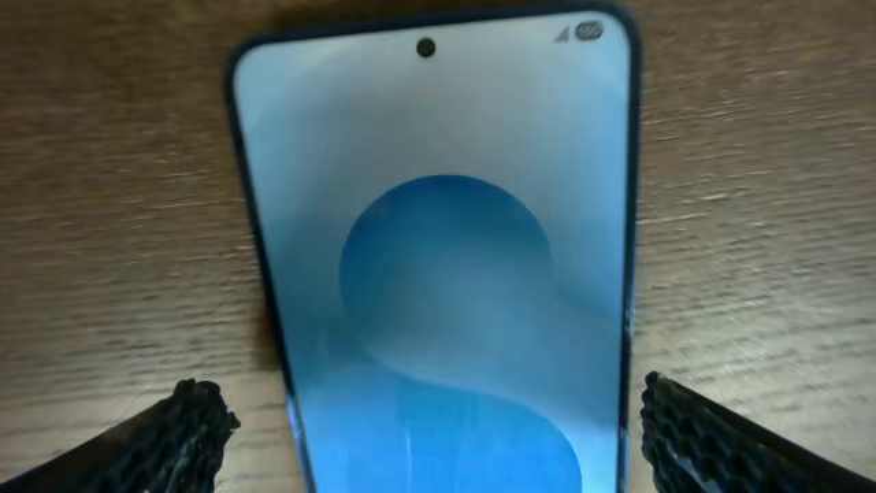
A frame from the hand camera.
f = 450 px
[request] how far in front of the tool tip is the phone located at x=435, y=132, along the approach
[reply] Looks like 1.5 cm.
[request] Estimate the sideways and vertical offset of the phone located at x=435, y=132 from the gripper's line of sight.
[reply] It needs 0.0 cm to the right and 5.5 cm up.
